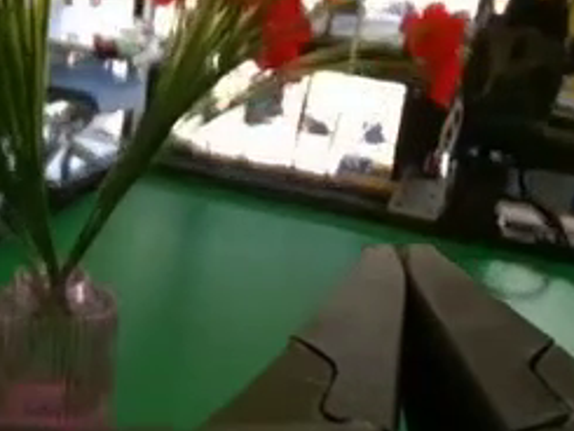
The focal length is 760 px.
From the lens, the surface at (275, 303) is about 588 mm away.
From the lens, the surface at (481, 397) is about 66 mm away.
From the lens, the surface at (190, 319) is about 548 mm away.
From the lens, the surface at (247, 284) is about 613 mm away.
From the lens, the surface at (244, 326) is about 547 mm away.
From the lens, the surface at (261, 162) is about 860 mm away.
